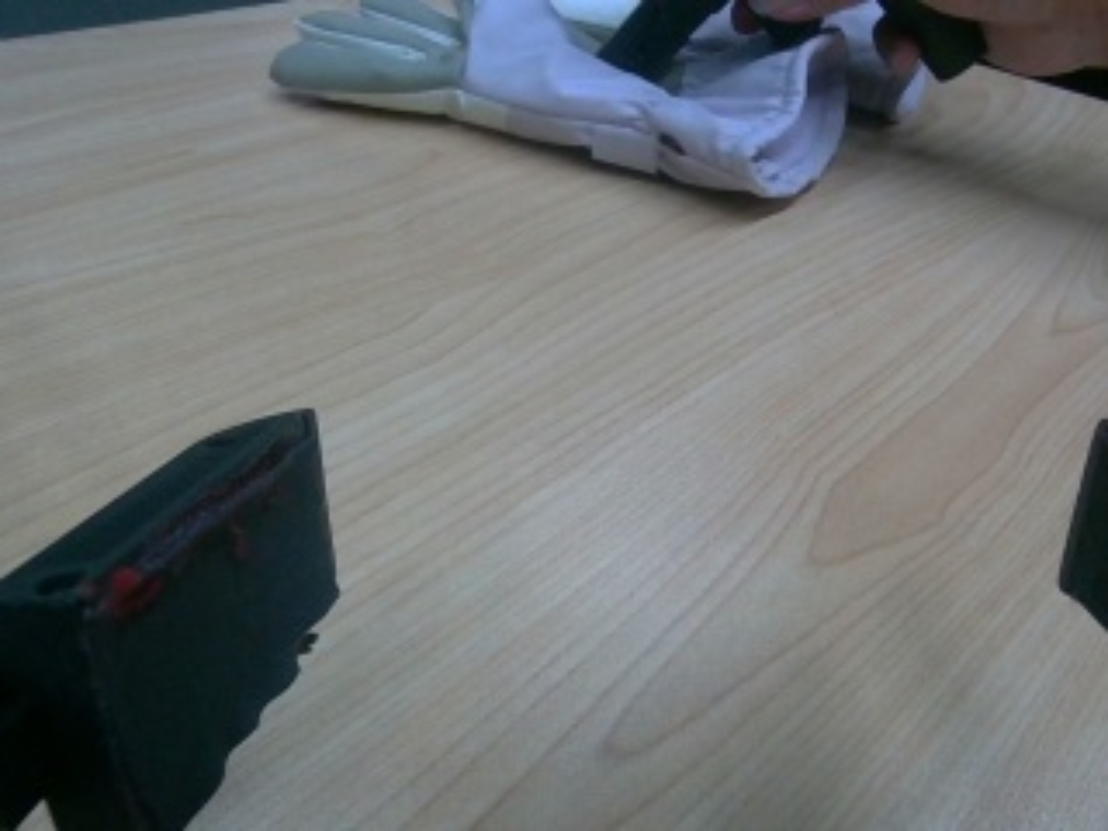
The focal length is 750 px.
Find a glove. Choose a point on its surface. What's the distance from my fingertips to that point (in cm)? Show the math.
Where the fingertips would meet: pixel (691, 465), depth ≈ 11.4 cm
Glove: pixel (500, 70), depth ≈ 29.8 cm
Forward = object depth − fingertip depth = 29.8 − 11.4 = 18.4 cm
Right of the fingertips ≈ -6.0 cm
Down from the fingertips ≈ -14.5 cm
Distance = √(forward² + right² + down²) = √(18.4² + (-6.0)² + (-14.5)²) = 24.2 cm
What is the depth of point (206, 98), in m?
0.335
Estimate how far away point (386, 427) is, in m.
0.181
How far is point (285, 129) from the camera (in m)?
0.314
